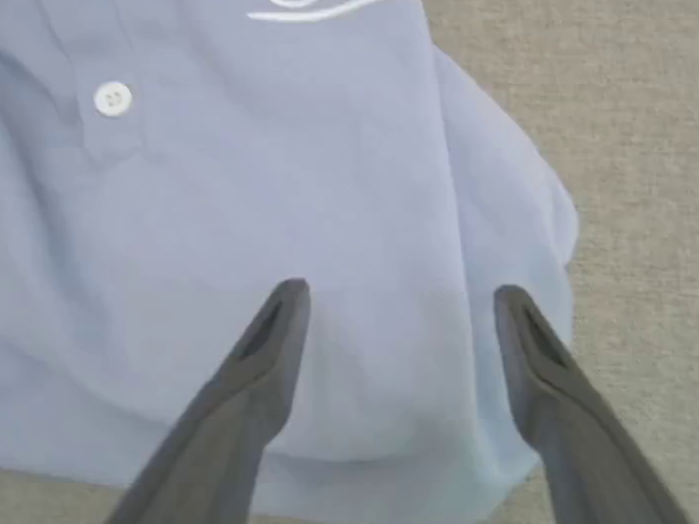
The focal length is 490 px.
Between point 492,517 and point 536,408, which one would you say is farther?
point 492,517

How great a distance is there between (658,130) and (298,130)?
119mm

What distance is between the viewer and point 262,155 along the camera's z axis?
0.476 ft

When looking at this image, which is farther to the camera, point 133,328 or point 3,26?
point 3,26

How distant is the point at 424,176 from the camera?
0.128 meters

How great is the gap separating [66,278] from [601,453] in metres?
0.151

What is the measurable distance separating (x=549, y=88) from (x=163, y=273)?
0.138 metres

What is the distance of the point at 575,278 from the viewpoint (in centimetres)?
14.9

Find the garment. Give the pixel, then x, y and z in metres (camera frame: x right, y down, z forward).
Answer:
(91,243), at (-0.078, -0.006, 0.155)

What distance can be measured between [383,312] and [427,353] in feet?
0.050

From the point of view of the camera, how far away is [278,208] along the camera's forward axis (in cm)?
14.2

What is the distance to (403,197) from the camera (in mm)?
129

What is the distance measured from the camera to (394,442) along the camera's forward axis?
0.127 meters

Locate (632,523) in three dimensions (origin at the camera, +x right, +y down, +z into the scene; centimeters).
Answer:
(3.5, 3.2, 5.8)

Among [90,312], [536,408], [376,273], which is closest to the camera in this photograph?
[536,408]

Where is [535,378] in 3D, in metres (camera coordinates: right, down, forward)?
(0.031, 0.020, 0.081)

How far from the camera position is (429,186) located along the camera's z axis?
0.127 m

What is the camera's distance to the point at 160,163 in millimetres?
154
